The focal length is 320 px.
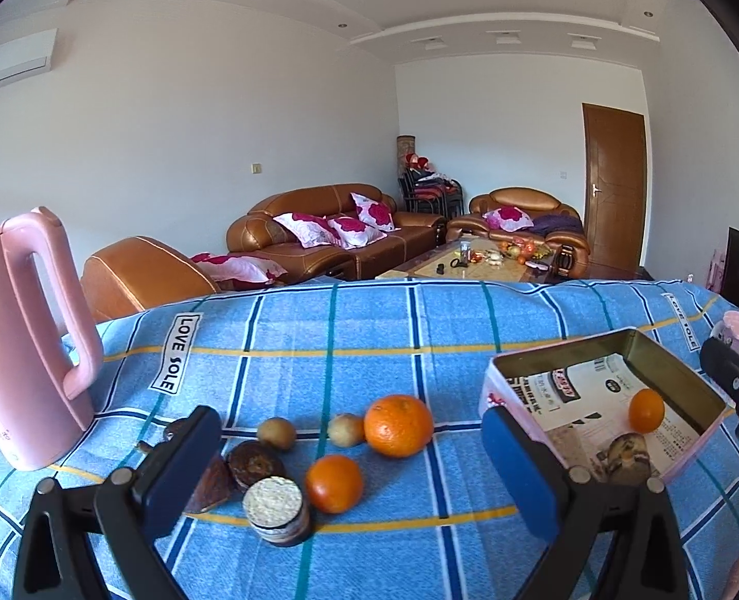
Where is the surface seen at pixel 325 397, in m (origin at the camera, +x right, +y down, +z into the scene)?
(-0.036, 0.079, 0.248)

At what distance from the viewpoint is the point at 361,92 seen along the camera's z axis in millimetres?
3315

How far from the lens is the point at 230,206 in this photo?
2270mm

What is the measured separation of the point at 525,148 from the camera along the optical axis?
3.356 metres

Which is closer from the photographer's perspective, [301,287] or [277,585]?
[277,585]

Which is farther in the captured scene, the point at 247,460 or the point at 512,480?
the point at 247,460

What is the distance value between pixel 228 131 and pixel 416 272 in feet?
6.185

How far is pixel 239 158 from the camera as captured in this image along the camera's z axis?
87.69 inches

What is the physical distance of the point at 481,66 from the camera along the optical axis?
319.2 cm

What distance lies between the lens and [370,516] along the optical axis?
15.0cm

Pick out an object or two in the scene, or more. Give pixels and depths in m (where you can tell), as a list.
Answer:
- cake (629, 457)
- pink kettle (9, 336)
- pink tin box (578, 400): 0.223 m

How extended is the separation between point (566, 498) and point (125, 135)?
2.421m

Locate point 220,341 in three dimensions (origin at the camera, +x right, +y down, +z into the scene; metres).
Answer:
(-0.143, 0.039, 0.278)

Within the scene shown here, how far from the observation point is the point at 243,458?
163 mm

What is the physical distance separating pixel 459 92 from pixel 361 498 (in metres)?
4.637

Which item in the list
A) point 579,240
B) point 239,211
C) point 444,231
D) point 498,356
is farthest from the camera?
point 444,231

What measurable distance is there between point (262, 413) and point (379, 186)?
3944mm

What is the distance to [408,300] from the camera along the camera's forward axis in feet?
1.008
